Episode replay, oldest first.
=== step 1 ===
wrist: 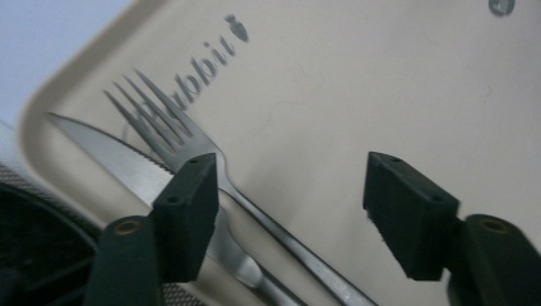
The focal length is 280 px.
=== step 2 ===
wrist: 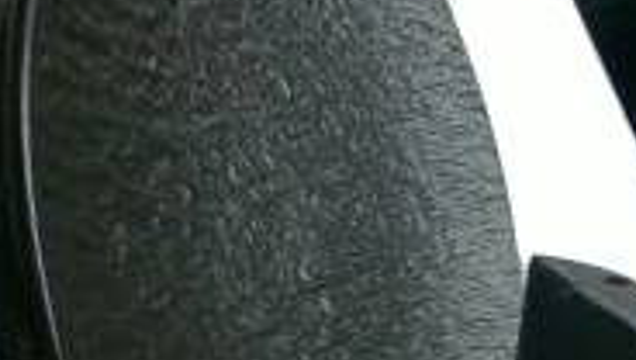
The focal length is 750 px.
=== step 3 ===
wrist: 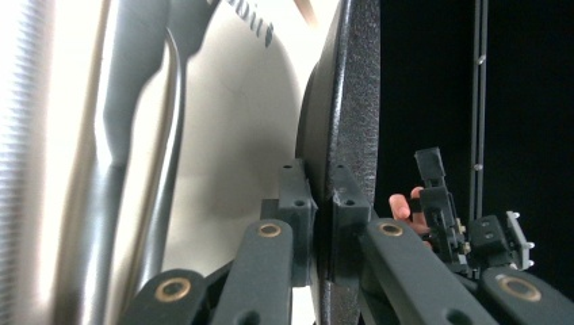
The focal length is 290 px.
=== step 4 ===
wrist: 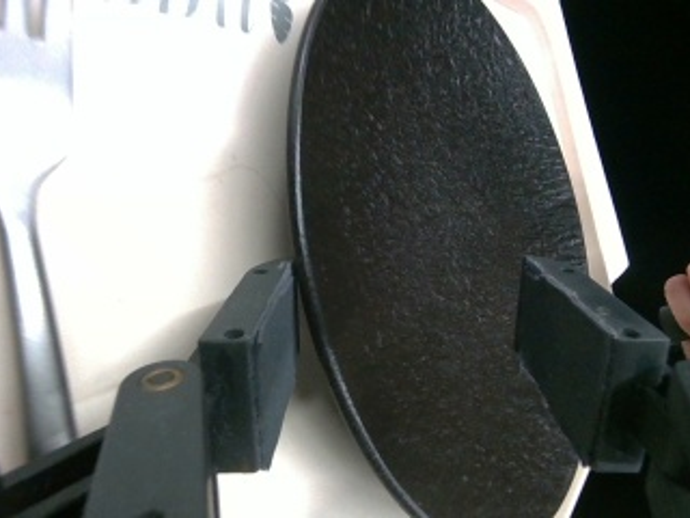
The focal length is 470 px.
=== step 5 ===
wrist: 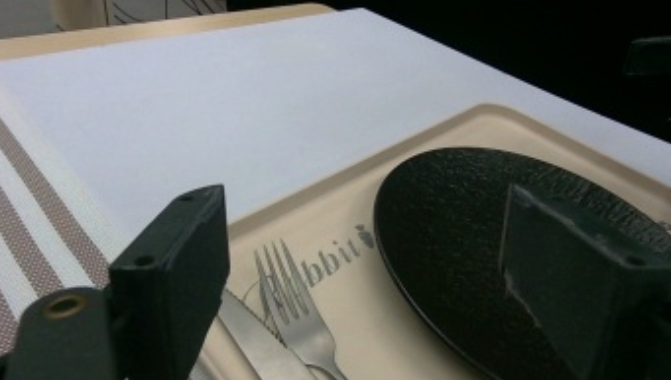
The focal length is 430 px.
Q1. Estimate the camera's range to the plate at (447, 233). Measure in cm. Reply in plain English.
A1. In camera coordinates, the plate at (447, 233) has a depth of 27.3 cm.

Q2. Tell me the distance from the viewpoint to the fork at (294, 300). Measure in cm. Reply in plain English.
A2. The fork at (294, 300) has a depth from the camera of 22.7 cm.

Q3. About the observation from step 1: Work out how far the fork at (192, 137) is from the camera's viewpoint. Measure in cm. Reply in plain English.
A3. In camera coordinates, the fork at (192, 137) has a depth of 14.4 cm.

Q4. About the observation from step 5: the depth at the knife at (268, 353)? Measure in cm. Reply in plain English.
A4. The estimated depth of the knife at (268, 353) from the camera is 20.0 cm.

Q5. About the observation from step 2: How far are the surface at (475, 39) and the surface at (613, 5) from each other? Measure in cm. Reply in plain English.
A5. The segment joining the surface at (475, 39) and the surface at (613, 5) has a length of 124.5 cm.

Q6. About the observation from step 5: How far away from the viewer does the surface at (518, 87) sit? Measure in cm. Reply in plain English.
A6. The camera is separated from the surface at (518, 87) by 53.1 cm.

